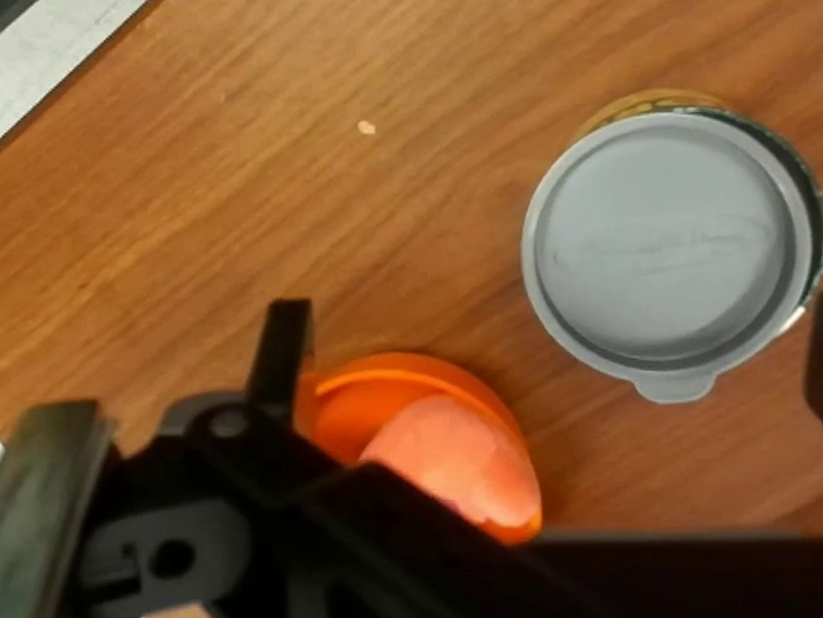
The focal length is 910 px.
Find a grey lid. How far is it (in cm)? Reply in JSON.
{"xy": [670, 228], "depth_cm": 22.0}
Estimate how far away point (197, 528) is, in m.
0.10
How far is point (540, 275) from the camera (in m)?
0.23
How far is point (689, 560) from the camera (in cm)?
9.0
